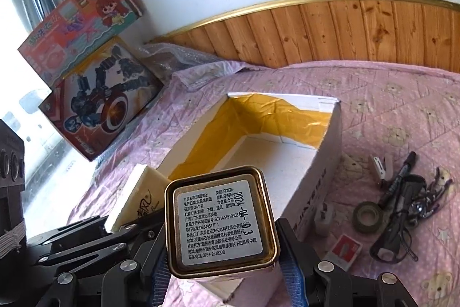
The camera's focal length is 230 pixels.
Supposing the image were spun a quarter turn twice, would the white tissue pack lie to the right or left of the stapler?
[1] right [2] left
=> 1
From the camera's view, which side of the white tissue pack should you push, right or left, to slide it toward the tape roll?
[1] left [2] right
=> 1
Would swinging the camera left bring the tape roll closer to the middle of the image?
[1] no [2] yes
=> 1
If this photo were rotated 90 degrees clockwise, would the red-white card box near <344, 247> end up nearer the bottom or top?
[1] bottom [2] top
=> 1
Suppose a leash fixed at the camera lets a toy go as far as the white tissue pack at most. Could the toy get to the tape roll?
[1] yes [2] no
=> 2
